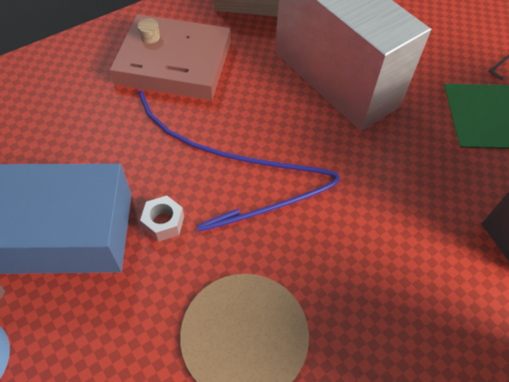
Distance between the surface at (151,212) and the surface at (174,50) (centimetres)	19
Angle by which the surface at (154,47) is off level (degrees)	1
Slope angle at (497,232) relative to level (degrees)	90
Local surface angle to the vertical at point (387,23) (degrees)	90
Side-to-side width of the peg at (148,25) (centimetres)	2
